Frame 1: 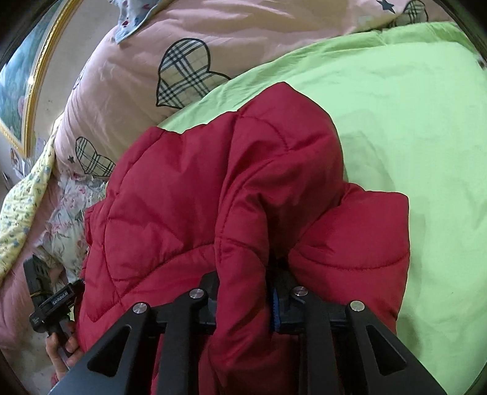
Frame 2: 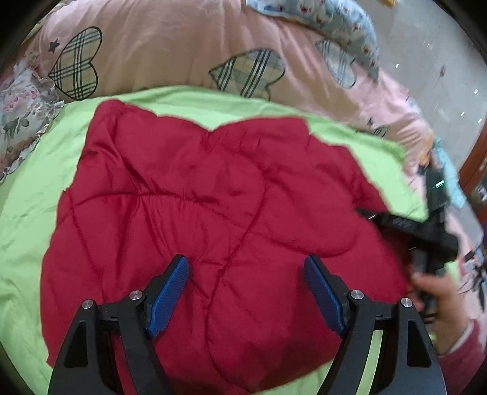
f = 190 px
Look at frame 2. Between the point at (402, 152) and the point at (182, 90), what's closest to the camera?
point at (182, 90)
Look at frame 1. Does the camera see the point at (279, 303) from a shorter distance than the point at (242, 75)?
Yep.
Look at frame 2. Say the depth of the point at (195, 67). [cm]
39.0
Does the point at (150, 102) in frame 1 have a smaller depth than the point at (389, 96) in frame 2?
Yep.
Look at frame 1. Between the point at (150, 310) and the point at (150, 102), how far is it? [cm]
49.9
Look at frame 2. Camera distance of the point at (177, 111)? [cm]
39.7
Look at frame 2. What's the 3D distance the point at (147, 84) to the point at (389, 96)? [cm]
98.1
